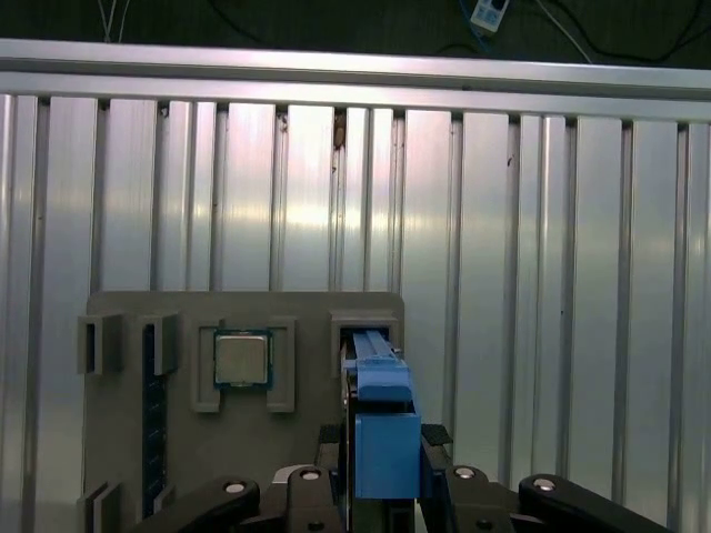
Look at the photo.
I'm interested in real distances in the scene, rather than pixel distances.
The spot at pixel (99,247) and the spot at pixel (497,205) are 27.2 cm apart.
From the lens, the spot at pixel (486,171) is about 30.1 cm away.
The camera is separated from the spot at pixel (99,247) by 29.7 cm.
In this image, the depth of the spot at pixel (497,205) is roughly 30.1 cm.
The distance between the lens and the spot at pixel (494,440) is 29.8 cm.
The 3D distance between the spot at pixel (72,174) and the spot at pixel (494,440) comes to 33.7 cm.
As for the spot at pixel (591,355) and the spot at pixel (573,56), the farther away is the spot at pixel (573,56).
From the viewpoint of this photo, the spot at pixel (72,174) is 29.4 cm away.
